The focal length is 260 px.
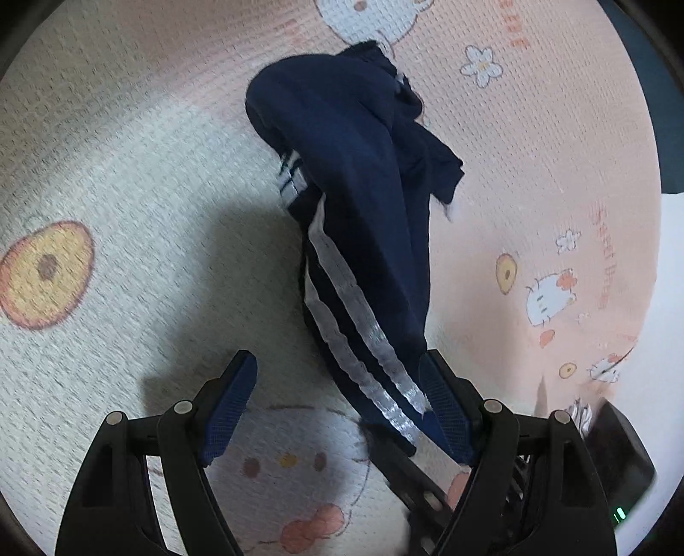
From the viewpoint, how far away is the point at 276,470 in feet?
0.36

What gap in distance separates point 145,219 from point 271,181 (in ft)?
0.24

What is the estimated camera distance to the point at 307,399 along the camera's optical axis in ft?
0.43

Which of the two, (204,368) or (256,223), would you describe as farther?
(256,223)

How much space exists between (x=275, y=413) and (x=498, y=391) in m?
0.32

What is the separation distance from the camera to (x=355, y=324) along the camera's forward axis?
125 mm

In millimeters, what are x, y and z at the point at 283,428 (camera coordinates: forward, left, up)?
(118, 28, -73)

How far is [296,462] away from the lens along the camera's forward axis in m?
0.12

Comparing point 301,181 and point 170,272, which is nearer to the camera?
point 170,272

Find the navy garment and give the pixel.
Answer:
(364, 205)

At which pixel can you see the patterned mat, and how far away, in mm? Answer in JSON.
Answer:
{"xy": [128, 171], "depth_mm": 88}

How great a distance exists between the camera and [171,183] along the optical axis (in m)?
0.10

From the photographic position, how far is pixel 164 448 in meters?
0.05

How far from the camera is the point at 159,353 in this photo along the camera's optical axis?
0.09 metres

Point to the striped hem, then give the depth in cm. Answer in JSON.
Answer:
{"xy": [369, 380], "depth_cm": 13.3}

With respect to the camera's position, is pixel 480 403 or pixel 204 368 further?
pixel 204 368

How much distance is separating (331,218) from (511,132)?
0.896 feet

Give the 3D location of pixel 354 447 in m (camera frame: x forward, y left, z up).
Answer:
(0.139, -0.010, -0.098)

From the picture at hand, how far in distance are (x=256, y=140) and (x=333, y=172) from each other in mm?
63

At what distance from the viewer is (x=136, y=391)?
7.8 centimetres
